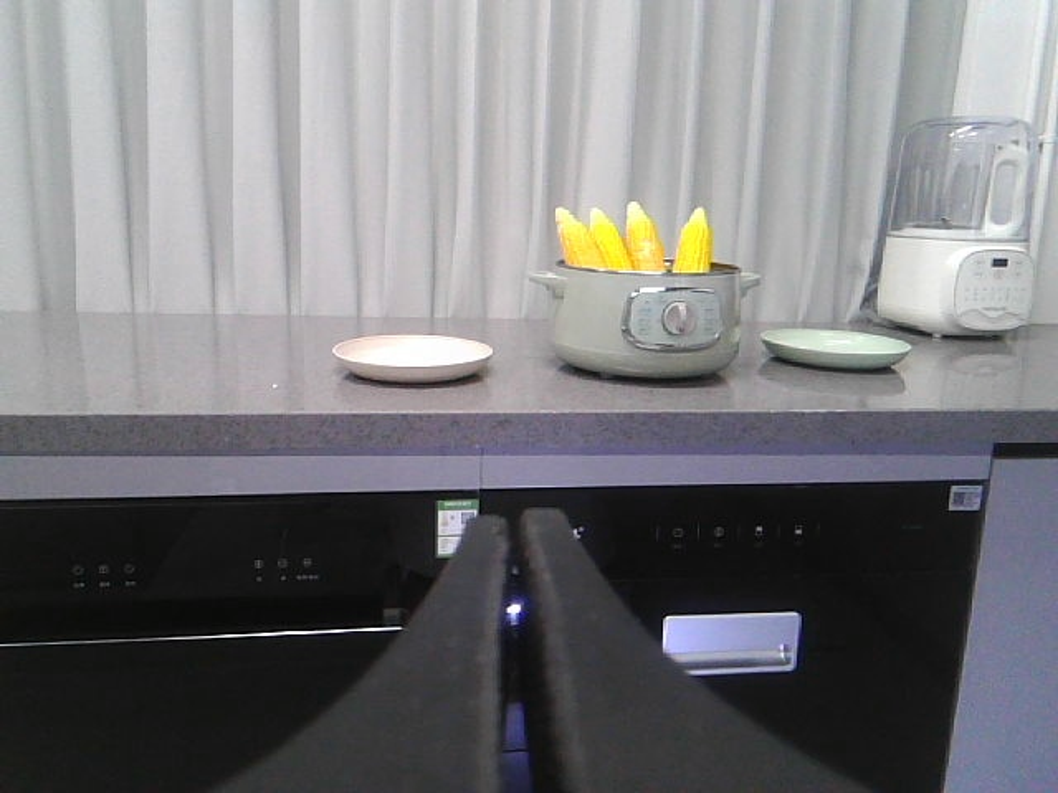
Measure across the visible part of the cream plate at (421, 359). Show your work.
Physical size ≈ 17.2 cm
Endpoints: (339, 359), (488, 359)
Apparent size = 488 - 339 = 149 px
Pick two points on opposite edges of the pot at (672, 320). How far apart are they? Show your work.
Physical size ≈ 21.6 cm
Endpoints: (555, 318), (738, 322)
Apparent size = sqrt((738 - 555)^2 + (322 - 318)^2) = 183 px
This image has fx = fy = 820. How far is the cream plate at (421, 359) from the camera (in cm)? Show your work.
Distance = focal length * physical size / apparent size = 820 * 17.2 / 149 = 94.7 cm
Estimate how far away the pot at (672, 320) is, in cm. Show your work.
Distance = focal length * physical size / apparent size = 820 * 21.6 / 183 = 96.8 cm
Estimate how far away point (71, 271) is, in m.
1.35
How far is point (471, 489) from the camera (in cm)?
83.8
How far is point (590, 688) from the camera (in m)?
0.07
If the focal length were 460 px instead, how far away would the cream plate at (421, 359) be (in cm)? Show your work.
Distance = focal length * physical size / apparent size = 460 * 17.2 / 149 = 53.1 cm
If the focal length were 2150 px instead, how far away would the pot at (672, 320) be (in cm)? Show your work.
Distance = focal length * physical size / apparent size = 2150 * 21.6 / 183 = 253.8 cm
